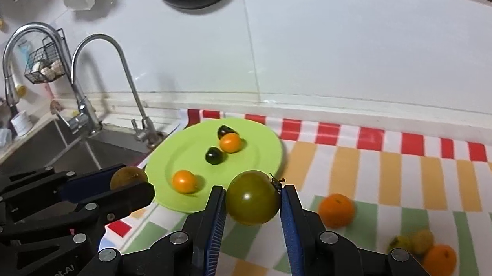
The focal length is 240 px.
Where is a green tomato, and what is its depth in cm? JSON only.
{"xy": [253, 196], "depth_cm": 10.6}
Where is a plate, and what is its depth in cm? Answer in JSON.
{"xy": [264, 148], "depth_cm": 37.9}
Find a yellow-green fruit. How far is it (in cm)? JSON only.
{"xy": [416, 242], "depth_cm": 19.1}
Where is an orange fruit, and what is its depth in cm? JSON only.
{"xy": [337, 210], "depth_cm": 24.2}
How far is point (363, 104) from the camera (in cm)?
37.2
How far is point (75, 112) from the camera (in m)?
0.694
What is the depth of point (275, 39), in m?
0.373
